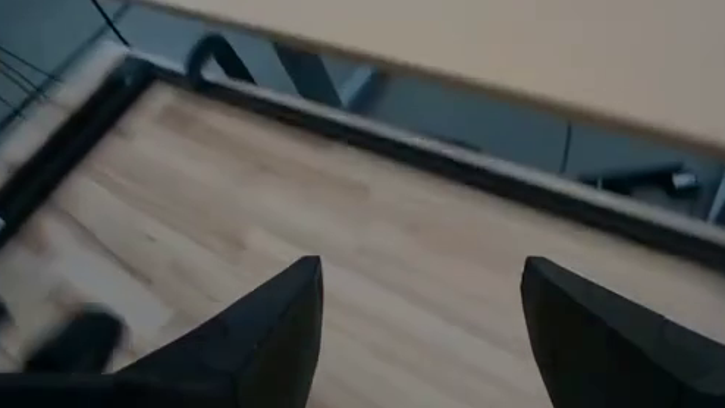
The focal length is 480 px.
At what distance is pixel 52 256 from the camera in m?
0.609

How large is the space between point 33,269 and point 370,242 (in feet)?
1.441

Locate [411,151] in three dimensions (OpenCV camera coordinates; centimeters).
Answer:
(5.4, -5.7, 51.7)

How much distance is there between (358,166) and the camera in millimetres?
537

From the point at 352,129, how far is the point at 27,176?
483mm

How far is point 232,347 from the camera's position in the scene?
0.066 meters

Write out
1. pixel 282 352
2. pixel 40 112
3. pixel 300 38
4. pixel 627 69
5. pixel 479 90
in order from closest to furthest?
1. pixel 282 352
2. pixel 627 69
3. pixel 479 90
4. pixel 300 38
5. pixel 40 112

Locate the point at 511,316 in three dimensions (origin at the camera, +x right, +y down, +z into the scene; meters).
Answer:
(0.126, 0.095, 0.403)

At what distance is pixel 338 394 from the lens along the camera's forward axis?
414 millimetres

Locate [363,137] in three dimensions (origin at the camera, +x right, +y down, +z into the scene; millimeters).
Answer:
(1, -77, 548)

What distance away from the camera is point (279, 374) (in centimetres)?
7.6

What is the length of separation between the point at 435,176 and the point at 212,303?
266mm

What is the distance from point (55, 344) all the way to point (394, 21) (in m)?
0.508

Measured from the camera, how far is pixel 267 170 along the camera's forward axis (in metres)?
0.577

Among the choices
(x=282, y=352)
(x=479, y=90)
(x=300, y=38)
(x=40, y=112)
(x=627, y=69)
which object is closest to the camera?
(x=282, y=352)

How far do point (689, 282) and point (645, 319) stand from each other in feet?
1.222

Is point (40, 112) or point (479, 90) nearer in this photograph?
point (479, 90)

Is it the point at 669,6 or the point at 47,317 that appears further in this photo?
the point at 47,317

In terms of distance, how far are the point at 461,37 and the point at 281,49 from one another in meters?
0.298

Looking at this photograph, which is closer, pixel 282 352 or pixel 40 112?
pixel 282 352

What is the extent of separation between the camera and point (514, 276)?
0.419 meters

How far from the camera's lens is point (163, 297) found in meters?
0.526

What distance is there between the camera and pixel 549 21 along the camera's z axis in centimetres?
50.8
